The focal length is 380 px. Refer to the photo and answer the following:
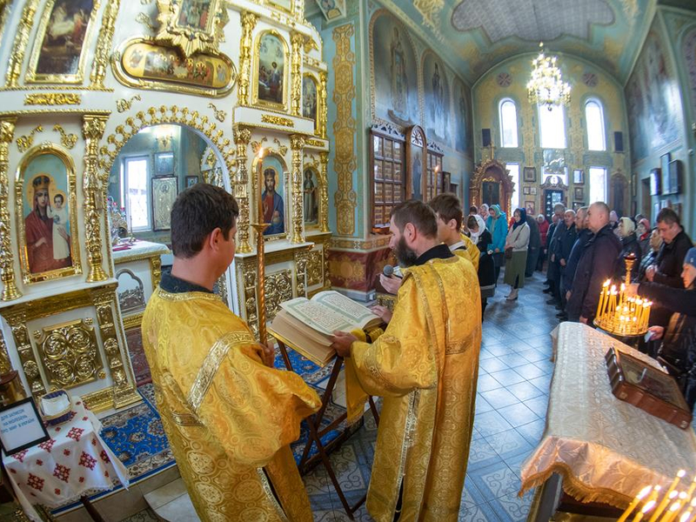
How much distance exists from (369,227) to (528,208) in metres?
11.6

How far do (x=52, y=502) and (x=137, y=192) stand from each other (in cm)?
990

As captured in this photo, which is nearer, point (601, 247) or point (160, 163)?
point (601, 247)

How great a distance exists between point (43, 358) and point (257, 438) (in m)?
3.59

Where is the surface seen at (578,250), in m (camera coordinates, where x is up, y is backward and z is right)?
(0.16, -5.42, 3.32)

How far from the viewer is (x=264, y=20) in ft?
17.5

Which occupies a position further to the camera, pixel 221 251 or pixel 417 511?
pixel 417 511

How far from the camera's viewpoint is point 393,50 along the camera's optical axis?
9.15 metres

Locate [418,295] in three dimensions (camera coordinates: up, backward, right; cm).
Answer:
(-18, -194, 36)

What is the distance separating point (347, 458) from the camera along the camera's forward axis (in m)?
3.22

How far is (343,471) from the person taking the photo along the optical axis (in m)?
3.08

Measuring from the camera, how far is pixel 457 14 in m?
10.7

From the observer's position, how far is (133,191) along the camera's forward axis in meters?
10.5

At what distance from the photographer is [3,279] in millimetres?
3371

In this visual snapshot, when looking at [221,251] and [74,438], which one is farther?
[74,438]

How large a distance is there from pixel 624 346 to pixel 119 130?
5.00 m

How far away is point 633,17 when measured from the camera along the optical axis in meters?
8.40

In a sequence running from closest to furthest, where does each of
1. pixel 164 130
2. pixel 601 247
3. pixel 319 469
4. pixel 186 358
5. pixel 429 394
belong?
pixel 186 358 < pixel 429 394 < pixel 319 469 < pixel 601 247 < pixel 164 130

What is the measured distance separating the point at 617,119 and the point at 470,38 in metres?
8.00

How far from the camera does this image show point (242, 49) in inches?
203

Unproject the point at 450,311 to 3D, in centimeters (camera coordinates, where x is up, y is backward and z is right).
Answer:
(-27, -197, 53)

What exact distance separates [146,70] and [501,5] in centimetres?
1082

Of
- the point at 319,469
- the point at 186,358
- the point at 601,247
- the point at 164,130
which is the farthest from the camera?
the point at 164,130
